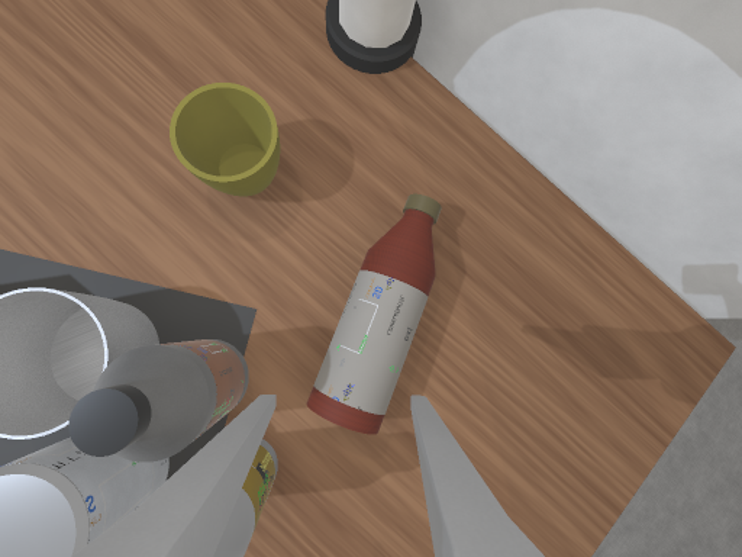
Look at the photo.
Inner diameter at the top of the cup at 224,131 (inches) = 2.7
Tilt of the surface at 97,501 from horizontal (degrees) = 90
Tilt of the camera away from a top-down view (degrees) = 9
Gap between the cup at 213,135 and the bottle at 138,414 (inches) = 4.5
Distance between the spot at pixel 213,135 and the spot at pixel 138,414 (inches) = 9.2
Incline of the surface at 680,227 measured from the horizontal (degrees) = 90
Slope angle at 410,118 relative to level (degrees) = 0
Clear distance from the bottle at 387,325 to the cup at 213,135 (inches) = 3.8
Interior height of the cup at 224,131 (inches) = 2.6
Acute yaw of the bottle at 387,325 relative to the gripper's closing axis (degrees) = 69
